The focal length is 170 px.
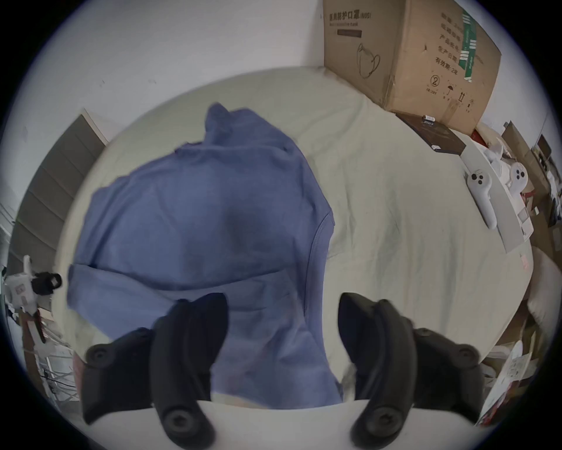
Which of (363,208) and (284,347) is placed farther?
(363,208)

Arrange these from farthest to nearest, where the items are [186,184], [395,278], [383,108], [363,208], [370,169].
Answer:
[383,108]
[186,184]
[370,169]
[363,208]
[395,278]

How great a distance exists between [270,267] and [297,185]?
4.40 inches

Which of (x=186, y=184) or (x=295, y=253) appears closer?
(x=295, y=253)

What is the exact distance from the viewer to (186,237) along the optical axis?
226 millimetres

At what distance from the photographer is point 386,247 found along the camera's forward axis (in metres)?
0.168

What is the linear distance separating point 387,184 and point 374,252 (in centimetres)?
11.1

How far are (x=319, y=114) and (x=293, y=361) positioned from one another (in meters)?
0.417

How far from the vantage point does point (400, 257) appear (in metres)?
0.160

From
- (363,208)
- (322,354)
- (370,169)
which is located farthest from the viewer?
(370,169)

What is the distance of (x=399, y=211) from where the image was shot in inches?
7.30

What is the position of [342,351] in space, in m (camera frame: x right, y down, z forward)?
(0.060, 0.125, 0.127)

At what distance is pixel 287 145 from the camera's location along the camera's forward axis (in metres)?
0.246

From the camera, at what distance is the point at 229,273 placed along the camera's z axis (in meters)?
0.199

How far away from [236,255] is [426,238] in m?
0.254

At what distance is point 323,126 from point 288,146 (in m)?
0.101

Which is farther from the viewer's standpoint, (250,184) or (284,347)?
(250,184)

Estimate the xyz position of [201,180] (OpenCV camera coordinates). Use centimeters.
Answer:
(-13.1, -7.4, 24.9)

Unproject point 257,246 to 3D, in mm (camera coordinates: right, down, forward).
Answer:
(-29, 26, 206)

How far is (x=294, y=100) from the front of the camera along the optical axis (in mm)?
346

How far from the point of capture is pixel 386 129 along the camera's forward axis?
10.61 inches

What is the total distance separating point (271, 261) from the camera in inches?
7.61

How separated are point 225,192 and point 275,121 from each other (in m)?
0.194
